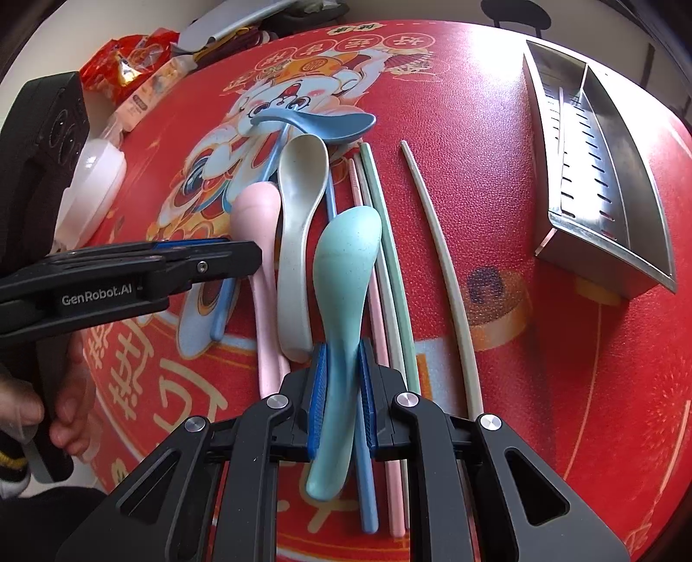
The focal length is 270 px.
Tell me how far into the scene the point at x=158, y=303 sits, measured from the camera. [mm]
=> About 84 mm.
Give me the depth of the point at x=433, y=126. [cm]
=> About 16.8 cm.
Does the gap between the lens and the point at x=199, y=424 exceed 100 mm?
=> No.
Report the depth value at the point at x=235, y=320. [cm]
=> About 15.6 cm.
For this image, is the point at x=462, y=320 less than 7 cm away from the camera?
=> No.
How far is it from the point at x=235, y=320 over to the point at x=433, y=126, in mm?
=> About 197 mm.
